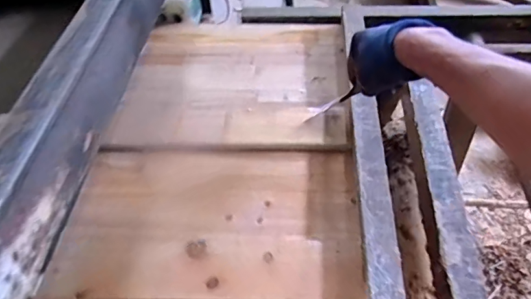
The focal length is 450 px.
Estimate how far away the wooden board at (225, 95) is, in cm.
77.7
